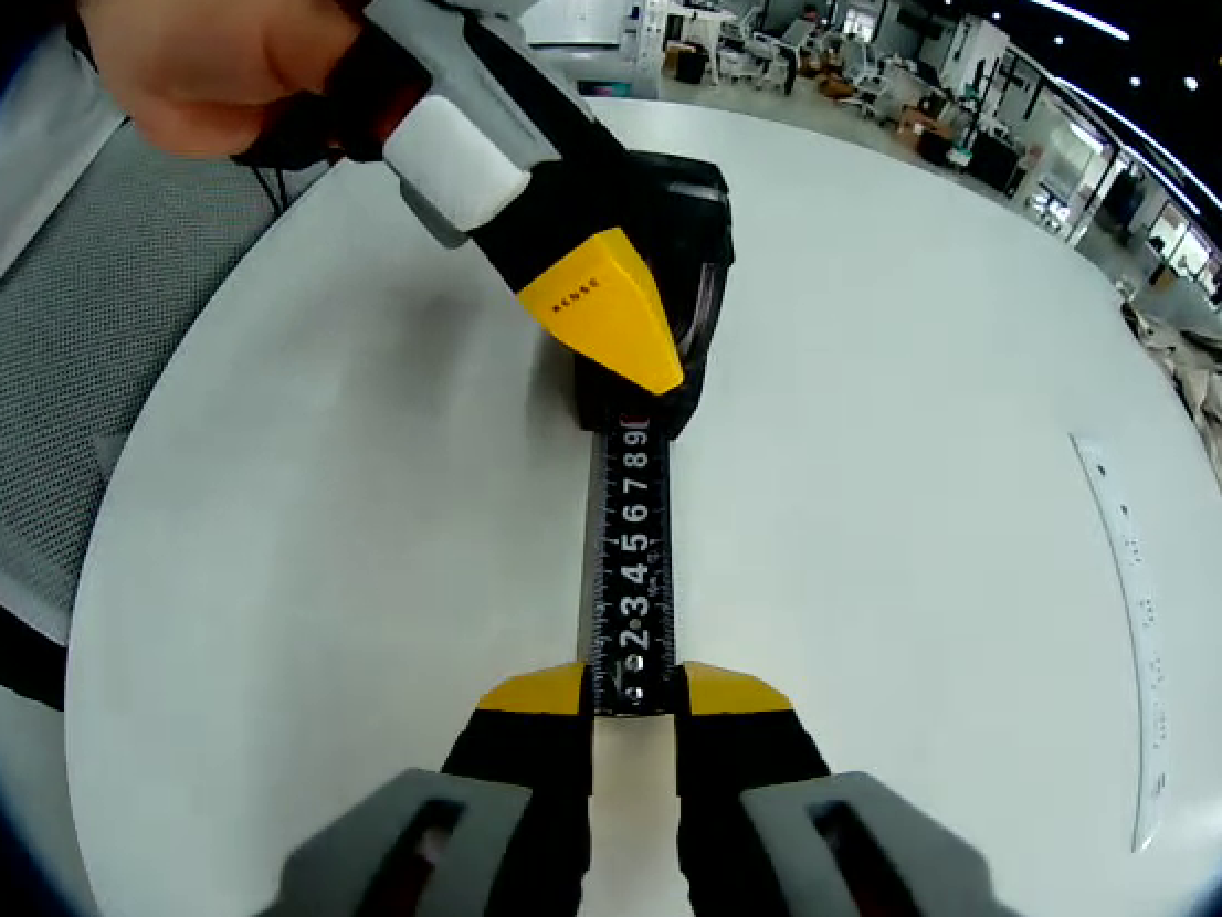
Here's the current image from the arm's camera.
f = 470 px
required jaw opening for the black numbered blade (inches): 0.8
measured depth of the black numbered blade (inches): 4.7
